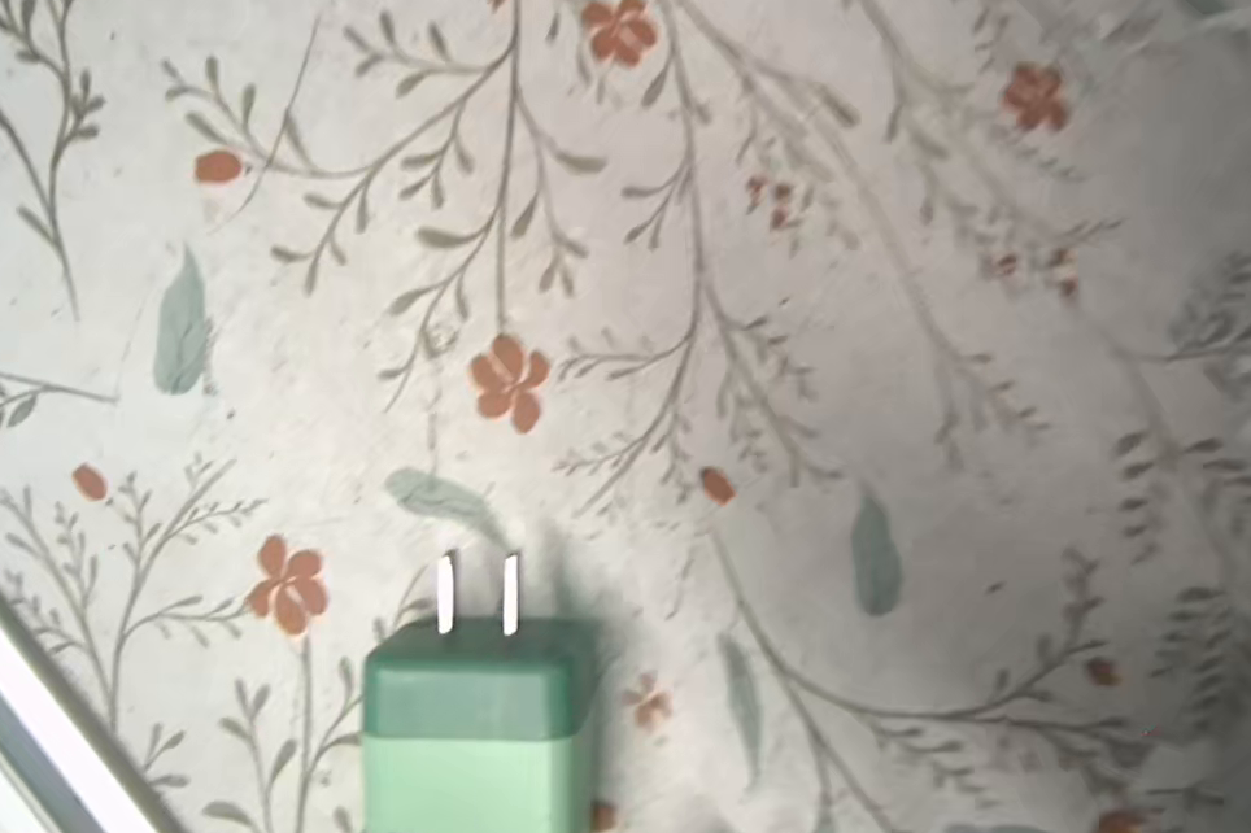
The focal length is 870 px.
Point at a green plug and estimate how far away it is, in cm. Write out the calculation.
Location: (479, 779)
Endpoints: (362, 735), (584, 735)
Span in pixels = 584 - 362 = 222 px
Actual span: about 4.1 cm
Distance from the camera = focal length * actual span / span in pixels = 870 * 4.1 / 222 = 16.1 cm
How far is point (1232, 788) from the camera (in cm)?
17.9
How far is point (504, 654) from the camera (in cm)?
16.4
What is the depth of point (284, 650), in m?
0.19
